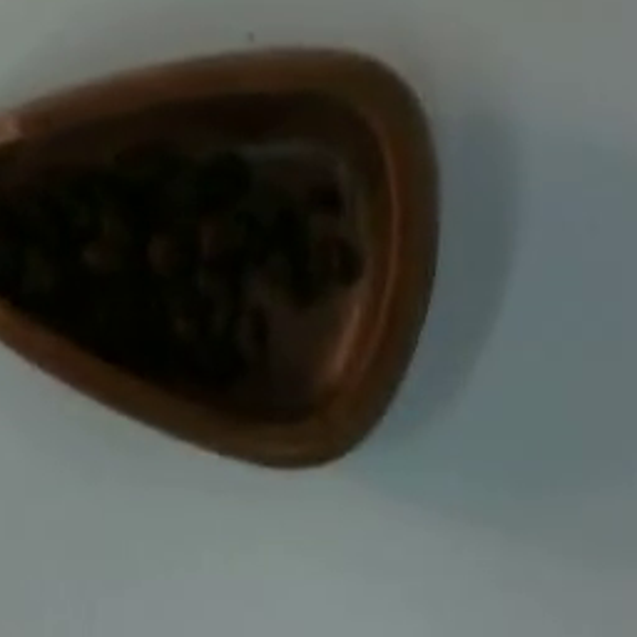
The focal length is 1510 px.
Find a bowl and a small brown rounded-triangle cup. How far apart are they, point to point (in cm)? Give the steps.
Bowl: pixel (329, 123), depth: about 28.0 cm
Small brown rounded-triangle cup: pixel (197, 237), depth: about 28.9 cm
Gap across the image: about 3.1 cm
Depth gap = 28.9 - 28.0 = 0.9 cm
Total distance = sqrt(gap across the image^2 + depth gap^2) = sqrt(3.1^2 + 0.9^2) = 3.2 cm
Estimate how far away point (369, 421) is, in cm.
28.0
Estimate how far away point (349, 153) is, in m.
0.279
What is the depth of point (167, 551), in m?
0.308
